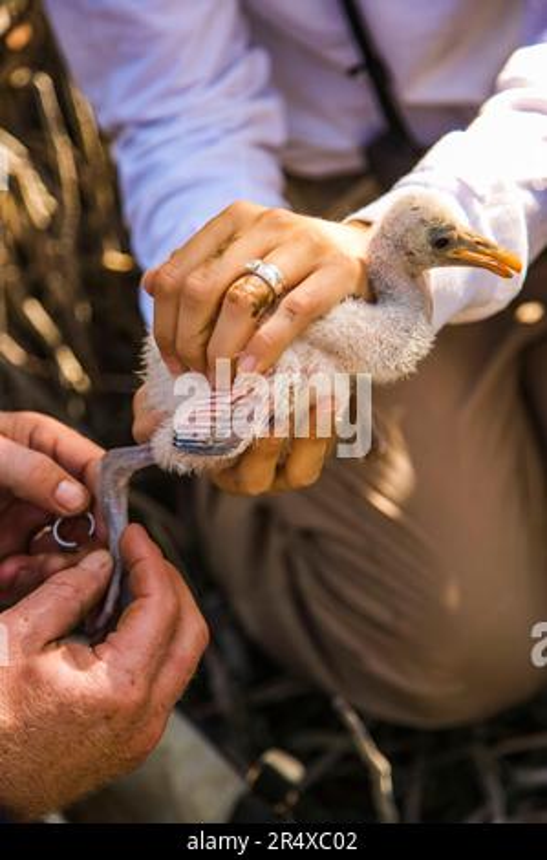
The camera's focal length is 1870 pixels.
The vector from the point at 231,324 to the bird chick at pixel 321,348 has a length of 5.5 centimetres.
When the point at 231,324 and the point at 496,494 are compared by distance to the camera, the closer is the point at 231,324.
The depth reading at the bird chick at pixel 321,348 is 96.8 centimetres.
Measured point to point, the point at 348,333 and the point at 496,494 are 33.1 centimetres apart.
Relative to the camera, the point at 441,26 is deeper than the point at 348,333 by 17.3 centimetres.
